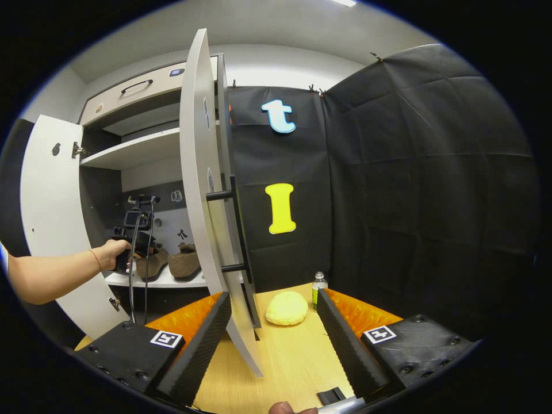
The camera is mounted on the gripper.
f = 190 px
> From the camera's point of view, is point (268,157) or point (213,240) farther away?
point (268,157)
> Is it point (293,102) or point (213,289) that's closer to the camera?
point (213,289)
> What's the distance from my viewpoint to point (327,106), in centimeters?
105.9
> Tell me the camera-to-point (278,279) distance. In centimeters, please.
108.2
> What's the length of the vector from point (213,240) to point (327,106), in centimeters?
127.0
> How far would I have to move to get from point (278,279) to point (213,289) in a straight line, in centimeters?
100.4
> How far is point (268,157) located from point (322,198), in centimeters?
43.8
